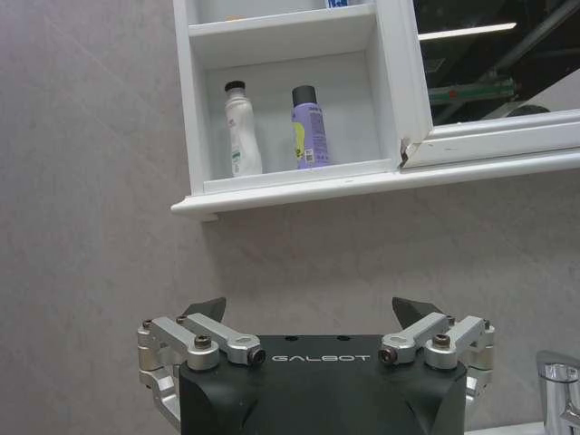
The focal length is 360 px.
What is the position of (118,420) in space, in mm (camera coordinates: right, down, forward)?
(-270, 313, 553)

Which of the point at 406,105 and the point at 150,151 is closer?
the point at 406,105

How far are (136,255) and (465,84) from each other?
0.56m

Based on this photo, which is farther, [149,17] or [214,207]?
[149,17]

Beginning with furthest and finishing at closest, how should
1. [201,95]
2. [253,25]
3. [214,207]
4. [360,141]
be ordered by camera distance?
[360,141]
[201,95]
[253,25]
[214,207]

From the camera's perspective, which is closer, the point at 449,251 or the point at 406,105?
the point at 406,105

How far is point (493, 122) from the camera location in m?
0.46

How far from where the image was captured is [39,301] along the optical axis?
0.57 meters

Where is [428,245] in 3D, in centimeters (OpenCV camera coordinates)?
(21.6, 3.7, 55.9)

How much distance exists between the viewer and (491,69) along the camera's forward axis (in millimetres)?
507

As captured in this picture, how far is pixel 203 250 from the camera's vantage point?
1.866ft

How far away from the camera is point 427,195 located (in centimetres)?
56.5

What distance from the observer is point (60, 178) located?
588 mm

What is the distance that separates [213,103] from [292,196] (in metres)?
0.24

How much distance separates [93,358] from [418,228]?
0.55 m

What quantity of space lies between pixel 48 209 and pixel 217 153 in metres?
0.30

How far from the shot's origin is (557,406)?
0.45 m

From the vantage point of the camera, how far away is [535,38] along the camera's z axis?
0.51 m

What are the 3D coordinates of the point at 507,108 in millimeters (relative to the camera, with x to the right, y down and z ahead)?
(311, -162, 505)

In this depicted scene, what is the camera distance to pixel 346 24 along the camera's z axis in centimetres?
50.5

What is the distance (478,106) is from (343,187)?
9.53 inches

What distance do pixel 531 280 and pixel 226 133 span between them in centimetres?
53.7

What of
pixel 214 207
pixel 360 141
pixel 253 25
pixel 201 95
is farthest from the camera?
pixel 360 141
